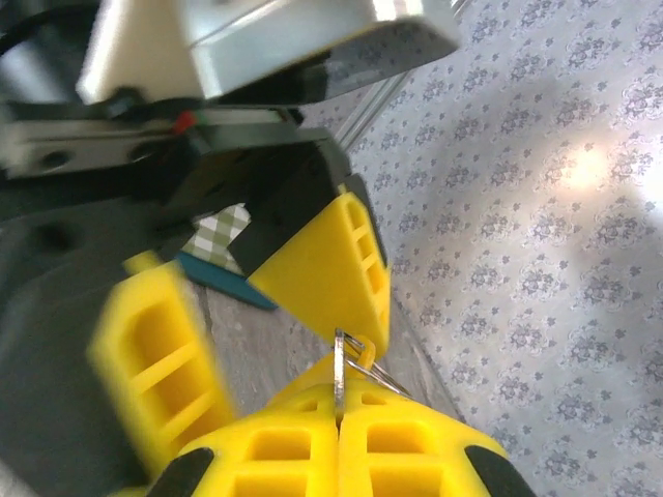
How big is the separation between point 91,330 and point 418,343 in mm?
727

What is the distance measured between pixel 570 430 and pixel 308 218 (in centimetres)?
61.9

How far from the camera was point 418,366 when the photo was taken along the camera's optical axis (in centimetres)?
69.9

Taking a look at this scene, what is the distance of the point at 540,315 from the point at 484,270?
0.368 feet

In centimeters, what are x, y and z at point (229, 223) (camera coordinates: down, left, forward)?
(-4.0, 16.1, 63.0)

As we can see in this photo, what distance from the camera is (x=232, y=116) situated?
0.369ft

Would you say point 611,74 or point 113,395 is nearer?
point 113,395

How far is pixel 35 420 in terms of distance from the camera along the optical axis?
63mm

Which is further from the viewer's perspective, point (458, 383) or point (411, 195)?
point (411, 195)

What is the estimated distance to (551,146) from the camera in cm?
62.2

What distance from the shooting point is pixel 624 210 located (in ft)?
1.802

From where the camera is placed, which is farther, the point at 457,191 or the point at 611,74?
the point at 457,191

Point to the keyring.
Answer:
(357, 351)

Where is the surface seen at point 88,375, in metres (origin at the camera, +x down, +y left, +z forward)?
(0.020, 0.039, 0.063)

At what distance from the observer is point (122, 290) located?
0.071 m

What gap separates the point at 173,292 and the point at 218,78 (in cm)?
4.1

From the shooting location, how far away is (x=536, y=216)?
24.85 inches

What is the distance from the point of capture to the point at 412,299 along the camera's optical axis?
2.571 feet
